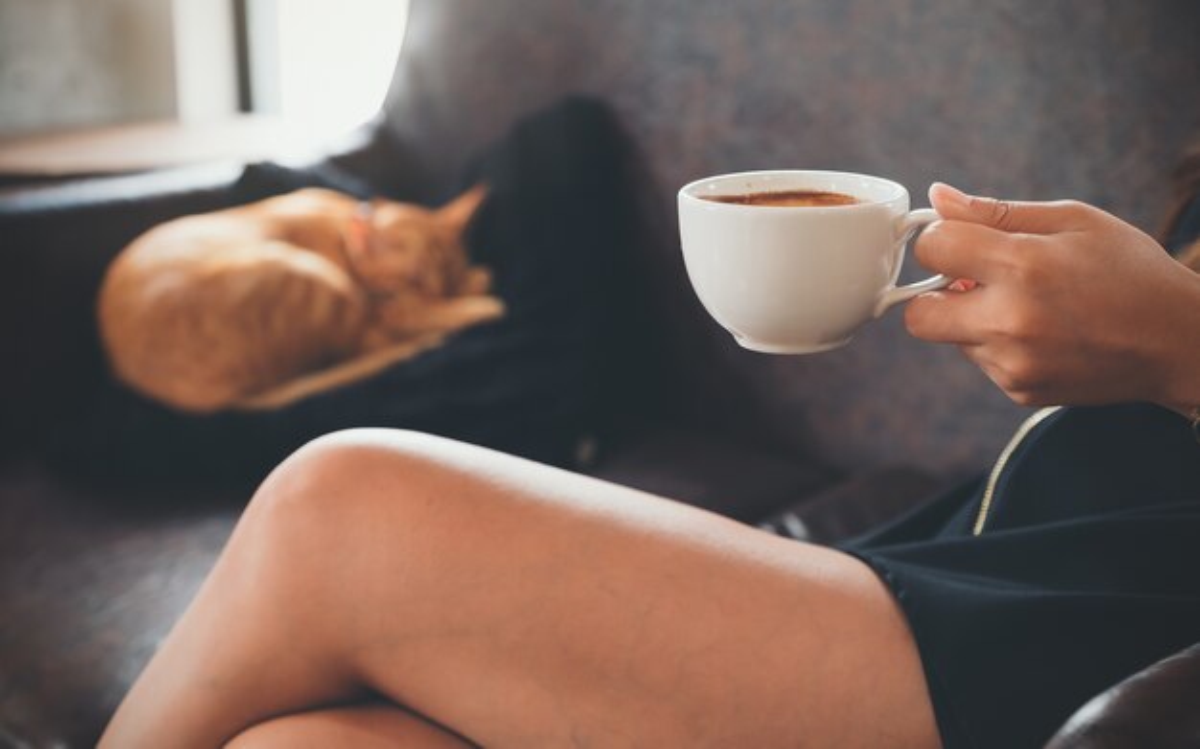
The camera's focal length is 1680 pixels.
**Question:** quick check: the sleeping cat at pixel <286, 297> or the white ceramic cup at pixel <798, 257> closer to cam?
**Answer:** white ceramic cup

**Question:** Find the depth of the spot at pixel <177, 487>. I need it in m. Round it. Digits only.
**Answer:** 1.18

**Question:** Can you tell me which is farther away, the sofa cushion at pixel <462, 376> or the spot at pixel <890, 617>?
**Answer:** sofa cushion at pixel <462, 376>

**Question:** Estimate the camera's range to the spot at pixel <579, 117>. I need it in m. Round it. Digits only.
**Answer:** 1.37

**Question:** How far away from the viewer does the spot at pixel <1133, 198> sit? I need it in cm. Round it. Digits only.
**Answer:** 110

